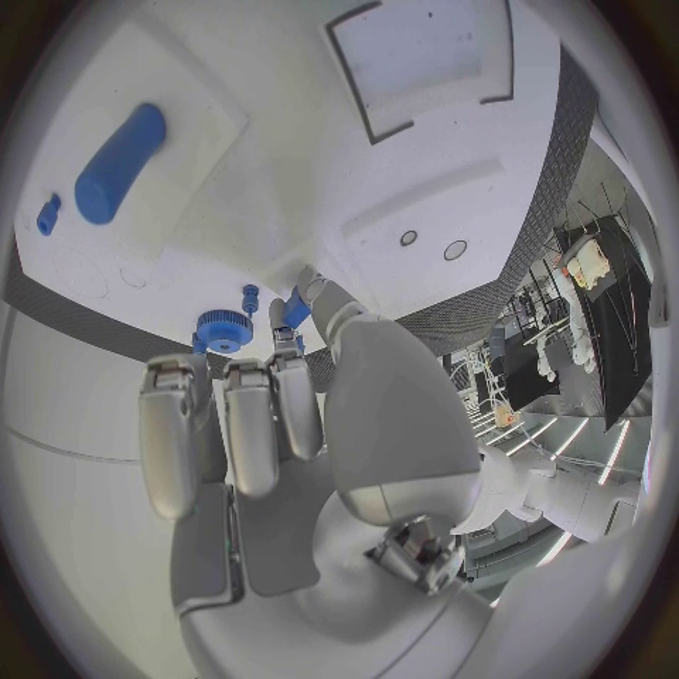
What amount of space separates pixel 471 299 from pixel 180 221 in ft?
1.111

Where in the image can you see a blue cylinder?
[120, 161]

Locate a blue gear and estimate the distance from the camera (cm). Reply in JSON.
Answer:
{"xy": [222, 330], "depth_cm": 17.5}

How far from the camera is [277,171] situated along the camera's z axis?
0.263ft

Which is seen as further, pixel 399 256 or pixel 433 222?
pixel 399 256

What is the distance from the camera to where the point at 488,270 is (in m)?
0.173

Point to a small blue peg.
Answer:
(48, 212)

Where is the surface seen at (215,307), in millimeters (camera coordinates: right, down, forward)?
(-114, -26, 164)

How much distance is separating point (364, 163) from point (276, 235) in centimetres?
6.4

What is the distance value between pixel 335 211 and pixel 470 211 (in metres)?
0.097

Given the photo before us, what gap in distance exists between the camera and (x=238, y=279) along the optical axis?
0.140 meters

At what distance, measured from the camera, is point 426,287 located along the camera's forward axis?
18.7 cm

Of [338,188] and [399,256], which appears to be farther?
[399,256]

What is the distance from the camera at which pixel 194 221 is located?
88 millimetres

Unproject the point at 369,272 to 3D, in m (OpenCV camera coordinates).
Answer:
(0.031, -0.046, 0.154)

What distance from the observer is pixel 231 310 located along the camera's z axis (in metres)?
0.173

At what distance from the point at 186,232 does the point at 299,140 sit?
0.082m

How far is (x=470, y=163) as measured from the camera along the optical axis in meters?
0.077

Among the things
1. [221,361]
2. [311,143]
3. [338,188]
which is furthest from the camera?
[221,361]

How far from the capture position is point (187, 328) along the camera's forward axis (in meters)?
0.184
